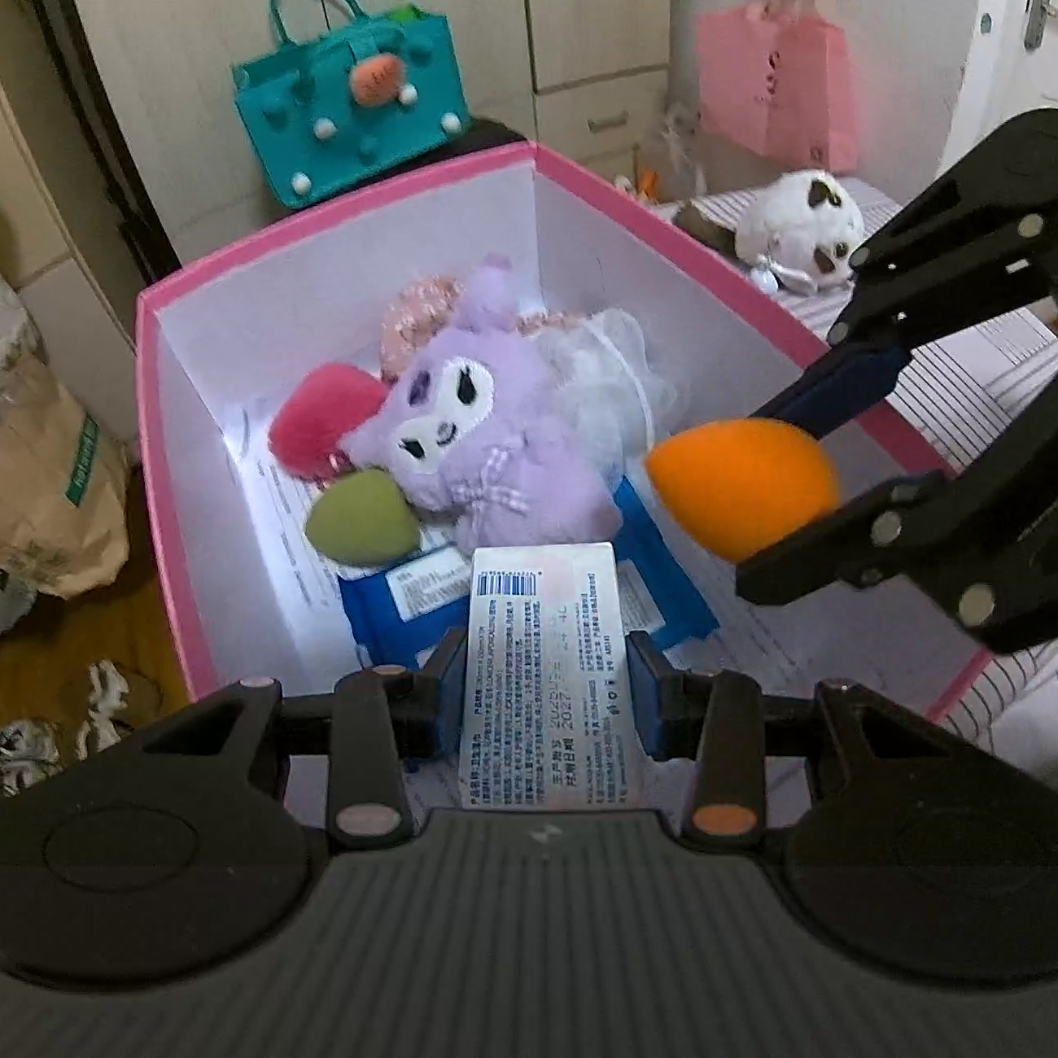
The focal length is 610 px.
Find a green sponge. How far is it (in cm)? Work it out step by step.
Location: (360, 518)
Edges: (338, 480), (384, 566)
Apparent span = √((384 − 338)² + (566 − 480)²) = 98 px
True span ≈ 4.0 cm
Distance = focal length × true span ÷ apparent span = 610 × 4.0 ÷ 98 = 24.9 cm
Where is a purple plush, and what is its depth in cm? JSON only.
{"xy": [486, 439], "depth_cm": 20.6}
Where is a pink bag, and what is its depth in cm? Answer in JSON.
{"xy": [776, 76], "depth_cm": 76.7}
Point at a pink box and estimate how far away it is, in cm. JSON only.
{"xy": [154, 406], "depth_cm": 18.2}
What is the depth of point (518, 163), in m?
0.265
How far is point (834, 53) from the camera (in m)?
0.649
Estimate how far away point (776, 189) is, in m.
0.328
